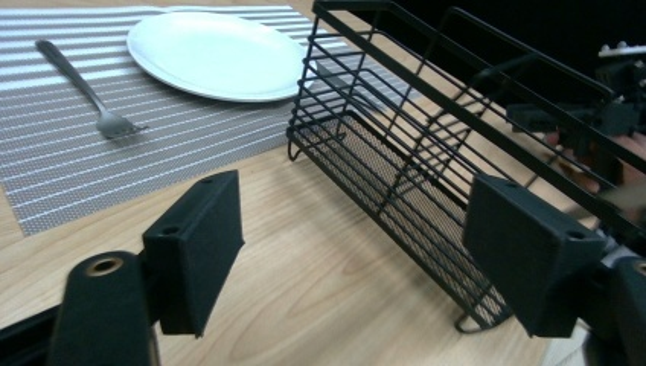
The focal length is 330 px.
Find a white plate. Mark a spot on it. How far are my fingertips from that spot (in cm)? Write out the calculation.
Where the fingertips would meet: pixel (353, 202), depth ≈ 11.2 cm
White plate: pixel (217, 55), depth ≈ 38.0 cm
Ahead = object depth - fingertip depth = 38.0 - 11.2 = 26.8 cm
Right of the fingertips ≈ -13.1 cm
Down from the fingertips ≈ -15.4 cm
Total distance = √(ahead² + right² + down²) = √(26.8² + (-13.1)² + (-15.4)²) = 33.6 cm
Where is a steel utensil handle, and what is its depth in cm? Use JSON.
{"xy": [51, 51], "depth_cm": 30.5}
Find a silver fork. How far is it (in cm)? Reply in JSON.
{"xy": [115, 127], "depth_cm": 26.1}
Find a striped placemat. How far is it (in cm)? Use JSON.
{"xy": [72, 173], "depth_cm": 22.5}
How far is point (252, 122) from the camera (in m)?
0.315
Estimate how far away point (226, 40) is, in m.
0.411
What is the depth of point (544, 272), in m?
0.072
